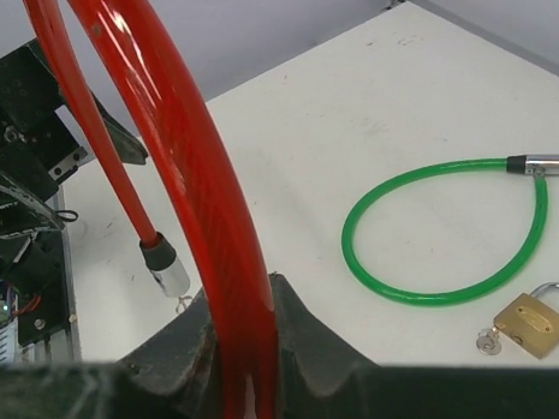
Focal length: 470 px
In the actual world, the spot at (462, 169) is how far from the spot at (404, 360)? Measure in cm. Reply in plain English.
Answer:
~25.0 cm
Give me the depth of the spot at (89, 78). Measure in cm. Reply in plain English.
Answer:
I'd estimate 80.2 cm.
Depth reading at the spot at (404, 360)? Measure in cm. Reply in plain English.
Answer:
Close to 43.7 cm.
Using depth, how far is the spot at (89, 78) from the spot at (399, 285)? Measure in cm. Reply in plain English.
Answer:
About 63.1 cm apart.
